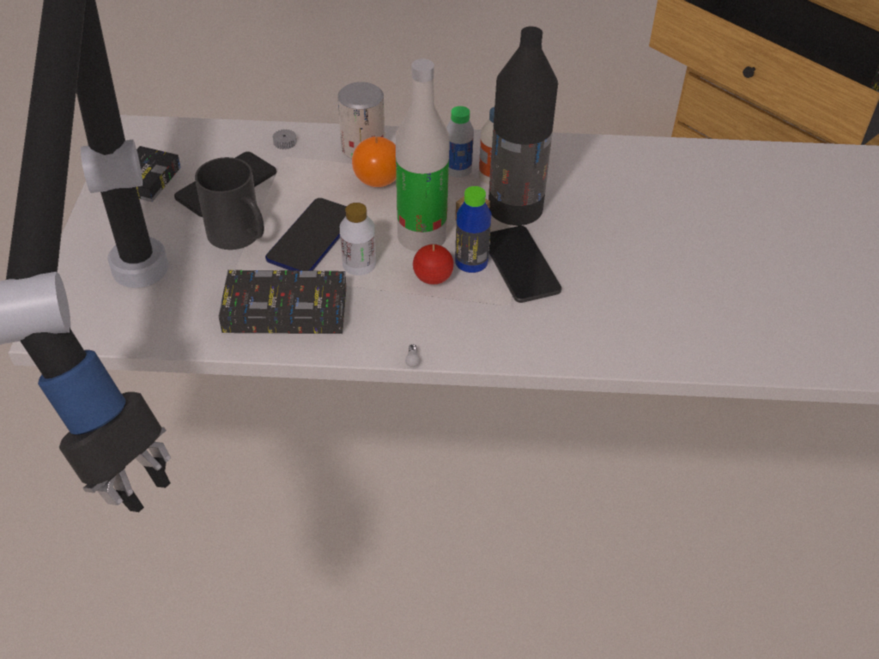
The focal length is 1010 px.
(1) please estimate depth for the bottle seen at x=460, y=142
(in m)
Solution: 1.60 metres
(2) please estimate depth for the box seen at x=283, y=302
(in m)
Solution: 1.41 metres
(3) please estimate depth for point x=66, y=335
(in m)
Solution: 1.02 metres
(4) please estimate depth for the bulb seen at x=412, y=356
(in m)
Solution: 1.36 metres
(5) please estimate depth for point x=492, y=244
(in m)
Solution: 1.53 metres
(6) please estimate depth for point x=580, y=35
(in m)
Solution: 3.59 metres
